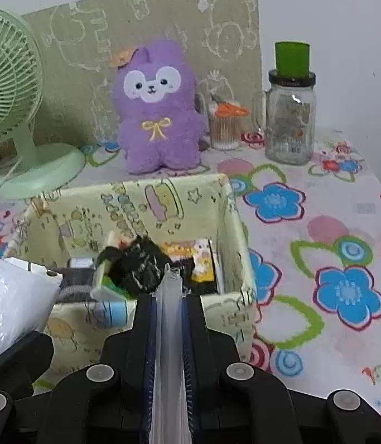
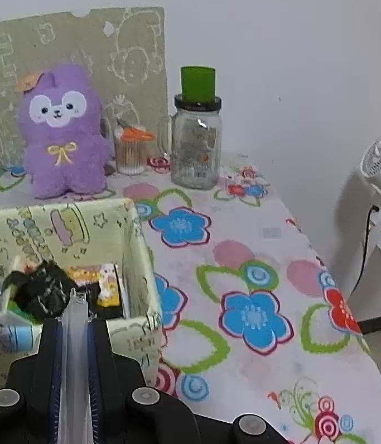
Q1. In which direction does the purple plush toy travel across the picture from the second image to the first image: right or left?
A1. right

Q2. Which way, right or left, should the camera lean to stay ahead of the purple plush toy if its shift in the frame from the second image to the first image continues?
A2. right

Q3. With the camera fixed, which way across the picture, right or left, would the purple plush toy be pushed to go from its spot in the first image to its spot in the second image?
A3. left

